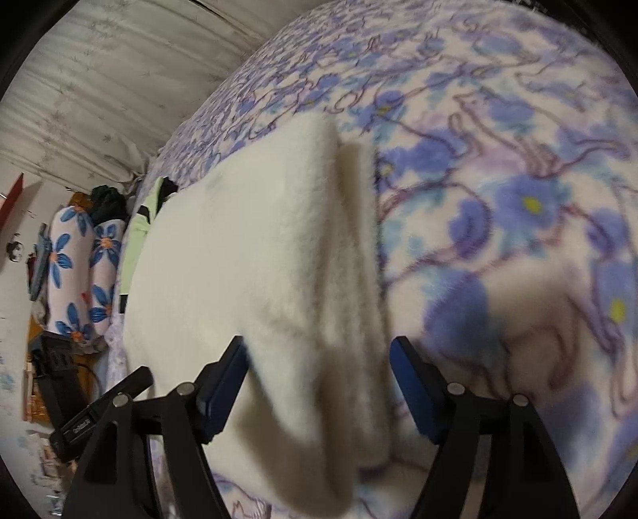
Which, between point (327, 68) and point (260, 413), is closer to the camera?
point (260, 413)

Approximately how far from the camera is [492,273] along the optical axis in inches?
3.90

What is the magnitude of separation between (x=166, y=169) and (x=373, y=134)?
0.798 m

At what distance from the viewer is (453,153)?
129mm

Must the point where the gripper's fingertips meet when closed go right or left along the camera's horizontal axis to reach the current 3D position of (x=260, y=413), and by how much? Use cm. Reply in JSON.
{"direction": "left", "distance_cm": 2.8}

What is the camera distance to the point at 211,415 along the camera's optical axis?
67mm

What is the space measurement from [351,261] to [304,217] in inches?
1.31

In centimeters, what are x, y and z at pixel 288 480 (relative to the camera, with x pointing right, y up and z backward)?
(-1.4, -9.3, -8.2)

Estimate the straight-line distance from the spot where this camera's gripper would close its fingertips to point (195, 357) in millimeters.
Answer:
84

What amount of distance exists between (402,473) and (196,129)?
0.876 meters

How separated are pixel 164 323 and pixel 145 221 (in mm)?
499

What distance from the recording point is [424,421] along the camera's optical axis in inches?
2.66

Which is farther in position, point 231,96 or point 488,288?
point 231,96

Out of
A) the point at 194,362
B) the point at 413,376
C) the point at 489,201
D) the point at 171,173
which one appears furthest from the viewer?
the point at 171,173

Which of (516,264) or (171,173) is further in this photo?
(171,173)

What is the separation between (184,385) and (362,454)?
0.285ft

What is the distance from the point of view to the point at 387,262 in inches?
5.64

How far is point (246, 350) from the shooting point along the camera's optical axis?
0.348ft

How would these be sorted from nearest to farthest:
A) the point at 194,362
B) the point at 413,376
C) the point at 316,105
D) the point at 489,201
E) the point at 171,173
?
the point at 413,376
the point at 489,201
the point at 194,362
the point at 316,105
the point at 171,173

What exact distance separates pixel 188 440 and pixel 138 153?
5.468ft

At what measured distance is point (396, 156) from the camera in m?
0.162

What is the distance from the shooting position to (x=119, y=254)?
0.852m

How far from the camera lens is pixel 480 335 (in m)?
0.096

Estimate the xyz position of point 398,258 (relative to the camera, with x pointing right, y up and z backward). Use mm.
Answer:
(46, 10, -139)

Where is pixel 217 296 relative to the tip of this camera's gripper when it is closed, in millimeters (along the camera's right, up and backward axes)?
(-64, 23, -13)

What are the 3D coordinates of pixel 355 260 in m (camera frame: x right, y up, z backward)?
(0.019, 0.008, -0.130)

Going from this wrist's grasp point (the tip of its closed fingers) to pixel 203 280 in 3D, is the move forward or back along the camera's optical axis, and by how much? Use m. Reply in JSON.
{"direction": "forward", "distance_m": 0.027}
